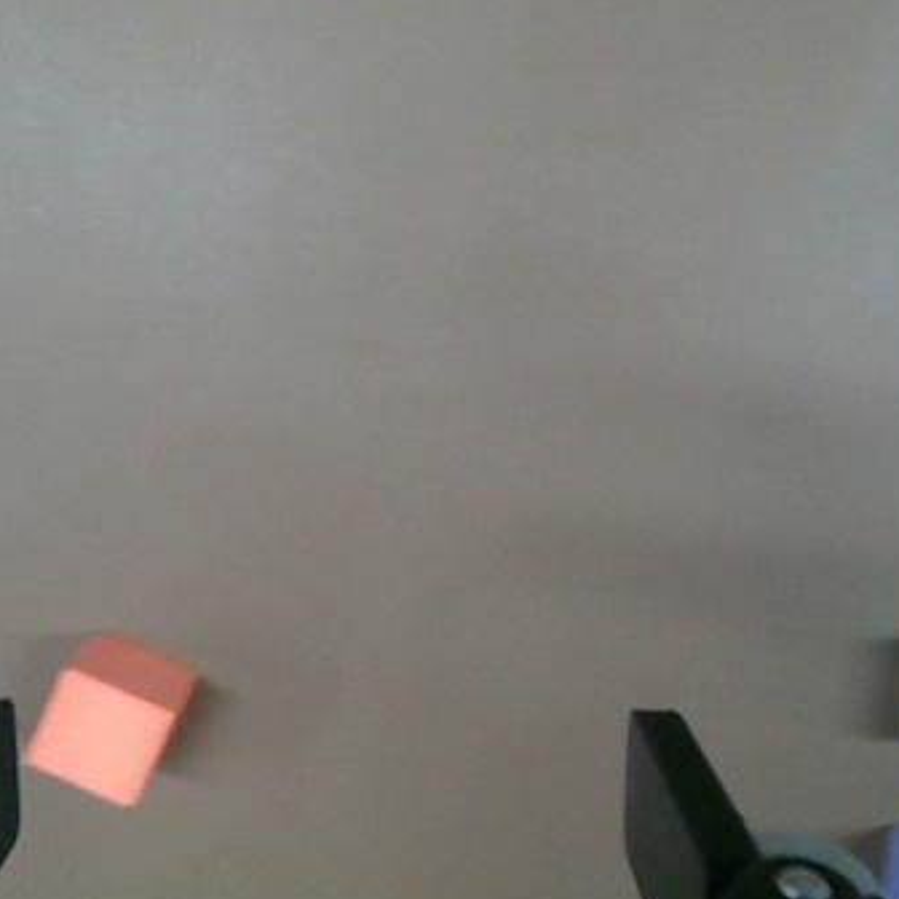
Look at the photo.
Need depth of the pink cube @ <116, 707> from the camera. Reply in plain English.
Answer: The depth of the pink cube @ <116, 707> is 55.4 centimeters.
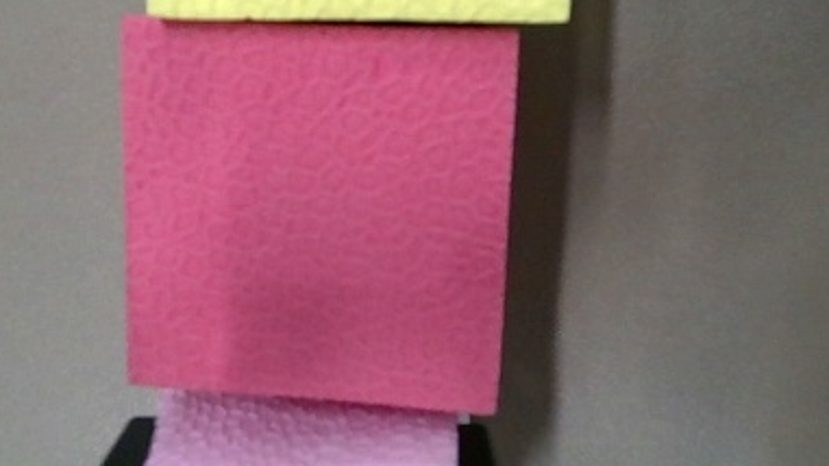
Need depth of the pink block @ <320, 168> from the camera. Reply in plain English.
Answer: The depth of the pink block @ <320, 168> is 12.5 centimeters.
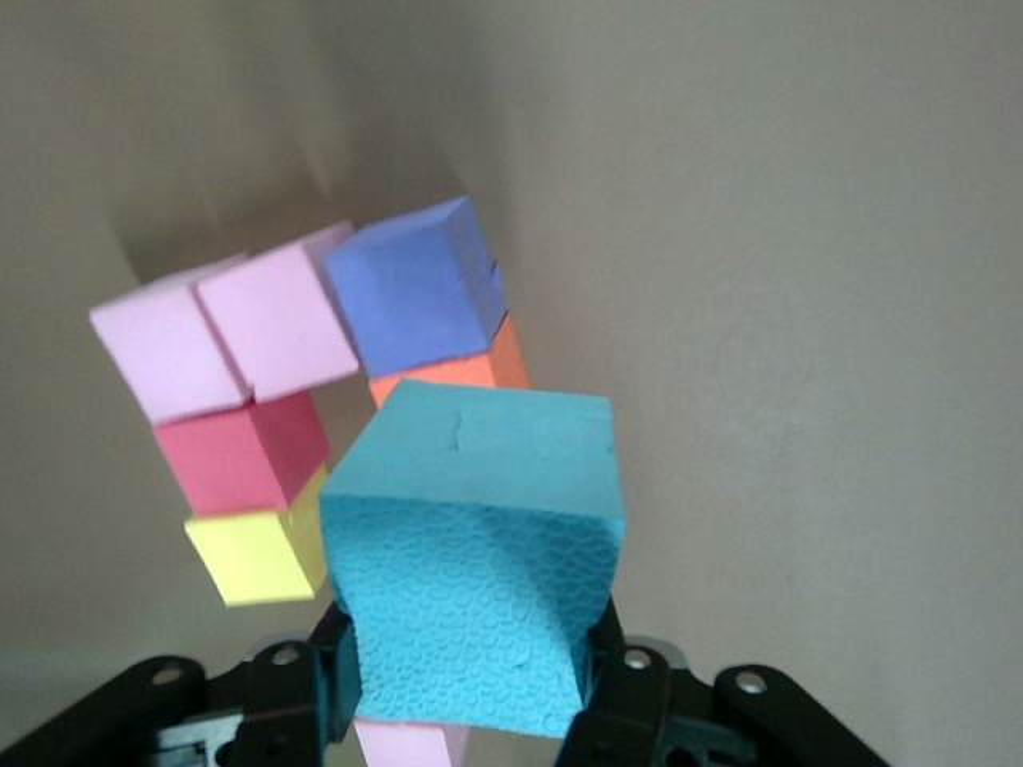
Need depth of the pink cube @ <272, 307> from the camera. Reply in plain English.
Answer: The depth of the pink cube @ <272, 307> is 28.5 centimeters.
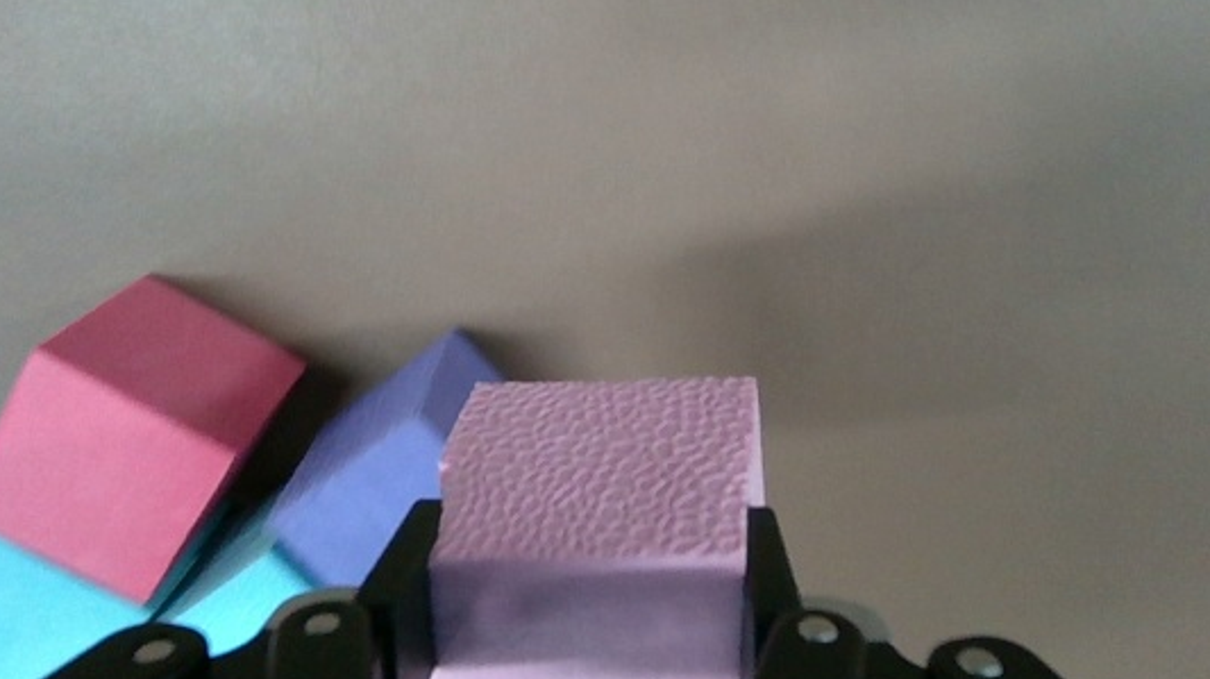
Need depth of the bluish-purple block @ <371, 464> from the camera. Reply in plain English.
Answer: The depth of the bluish-purple block @ <371, 464> is 24.1 centimeters.
